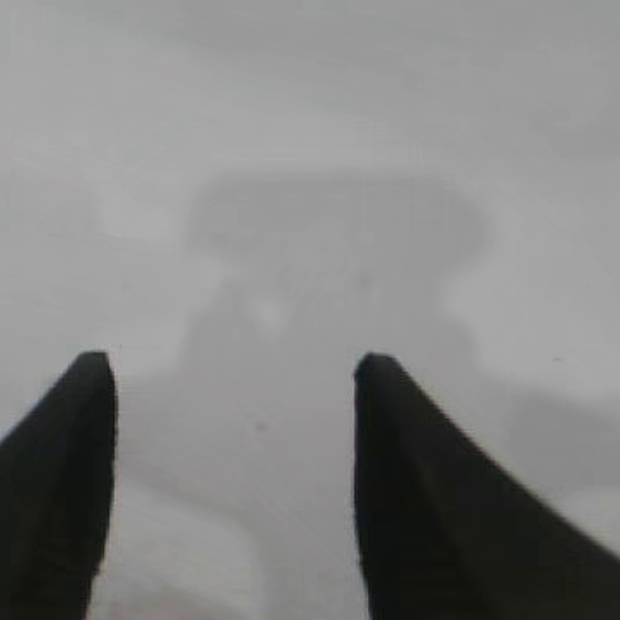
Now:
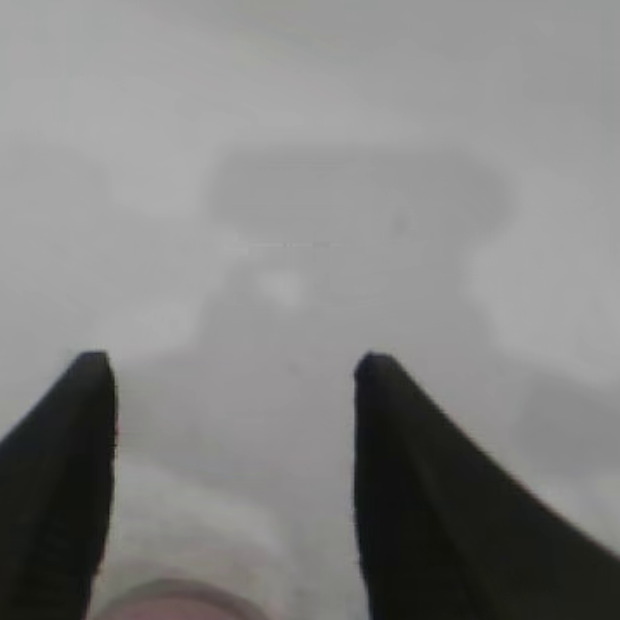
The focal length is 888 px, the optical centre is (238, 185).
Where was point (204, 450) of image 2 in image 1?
[190, 476]
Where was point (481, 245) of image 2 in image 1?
[465, 265]
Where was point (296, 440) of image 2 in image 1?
[283, 463]
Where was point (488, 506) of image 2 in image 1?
on the gripper
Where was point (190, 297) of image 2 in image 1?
[175, 321]
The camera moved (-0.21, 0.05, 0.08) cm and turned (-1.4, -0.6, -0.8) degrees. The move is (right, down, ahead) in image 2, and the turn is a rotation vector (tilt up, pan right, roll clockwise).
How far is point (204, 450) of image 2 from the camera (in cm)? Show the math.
Match in image 1: (190, 476)
Lens distortion: small
Corrected for the turn = (190, 476) rotated by (1.4, 0.6, 0.8) degrees = (196, 451)
Parallax in x = 196 - 204 = -8 px, too small to triangulate
Depth by eye ≈ 27.4 cm
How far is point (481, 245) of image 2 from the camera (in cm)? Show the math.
Match in image 1: (465, 265)
Lens distortion: small
Corrected for the turn = (465, 265) rotated by (1.4, 0.6, 0.8) degrees = (473, 247)
Parallax in x = 473 - 481 = -8 px, too small to triangulate
Depth by eye ≈ 27.2 cm
